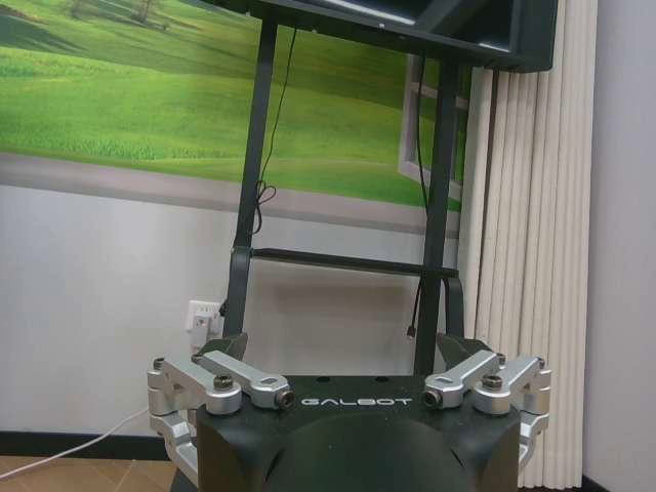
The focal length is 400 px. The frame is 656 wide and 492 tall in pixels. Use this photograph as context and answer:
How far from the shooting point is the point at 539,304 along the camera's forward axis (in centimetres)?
111.1

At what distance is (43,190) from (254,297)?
626mm

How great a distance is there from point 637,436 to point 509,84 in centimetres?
97.6

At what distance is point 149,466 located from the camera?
3.388 ft

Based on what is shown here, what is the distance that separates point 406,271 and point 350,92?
604mm

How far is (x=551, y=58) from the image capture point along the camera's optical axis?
1056mm

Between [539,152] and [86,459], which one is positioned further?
[539,152]

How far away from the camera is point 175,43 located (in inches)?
44.21

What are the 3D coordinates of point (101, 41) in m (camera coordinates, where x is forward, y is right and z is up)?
(1.091, -0.608, 0.572)

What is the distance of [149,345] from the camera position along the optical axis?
3.557 ft

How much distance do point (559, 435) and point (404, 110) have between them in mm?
1032

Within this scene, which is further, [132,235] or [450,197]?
[450,197]

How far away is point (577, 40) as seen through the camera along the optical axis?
1171 millimetres

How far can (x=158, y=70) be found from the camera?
1.112m

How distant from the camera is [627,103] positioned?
1109mm

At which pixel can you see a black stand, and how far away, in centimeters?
(251, 205), 100.2 centimeters

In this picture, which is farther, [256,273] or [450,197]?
[450,197]

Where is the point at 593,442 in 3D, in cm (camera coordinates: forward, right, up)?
(110.3, 75.0, -53.6)
